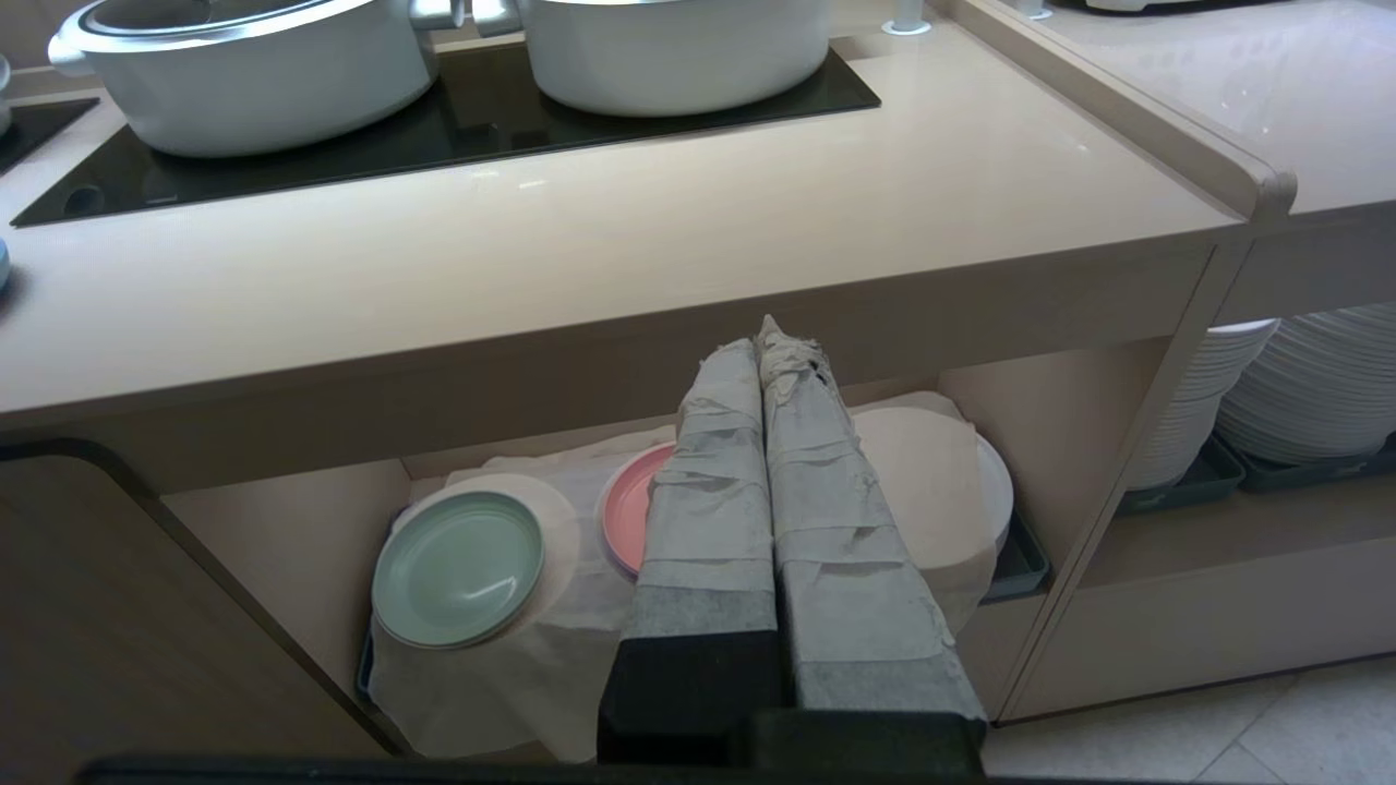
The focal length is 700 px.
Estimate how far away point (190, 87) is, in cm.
60.7
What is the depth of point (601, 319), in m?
0.436
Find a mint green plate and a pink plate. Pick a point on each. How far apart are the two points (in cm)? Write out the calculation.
Mint green plate: at (458, 570), depth ~ 78.2 cm
Pink plate: at (623, 508), depth ~ 81.8 cm
Offset in the image plane ~ 19.2 cm
Depth offset = 81.8 - 78.2 = 3.6 cm
Total distance = sqrt(offset in the image plane**2 + depth offset**2) = sqrt(19.2**2 + 3.6**2) = 19.5 cm
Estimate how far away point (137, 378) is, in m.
0.433
